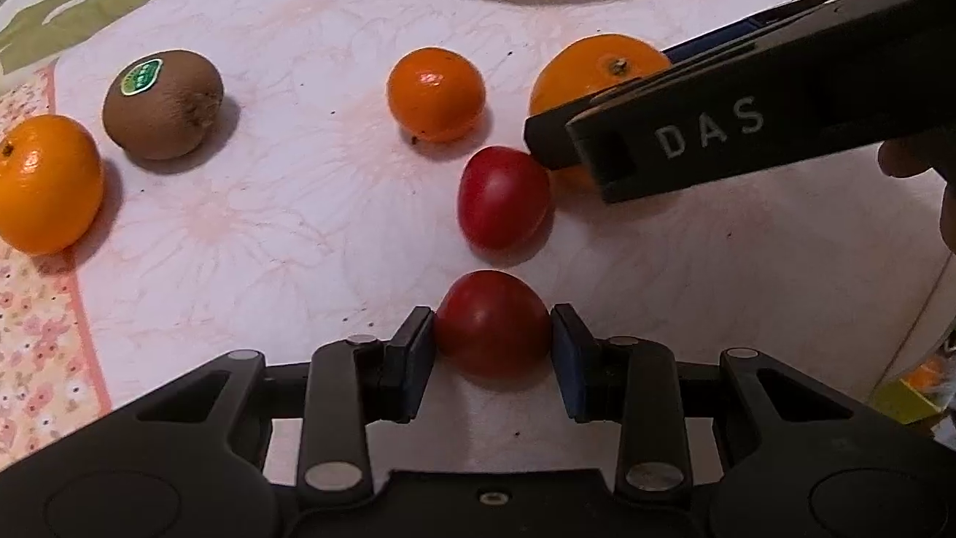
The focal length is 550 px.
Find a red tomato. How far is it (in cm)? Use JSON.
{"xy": [491, 322], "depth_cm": 13.8}
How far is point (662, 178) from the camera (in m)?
0.102
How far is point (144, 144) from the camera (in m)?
0.189
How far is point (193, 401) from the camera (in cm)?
8.3
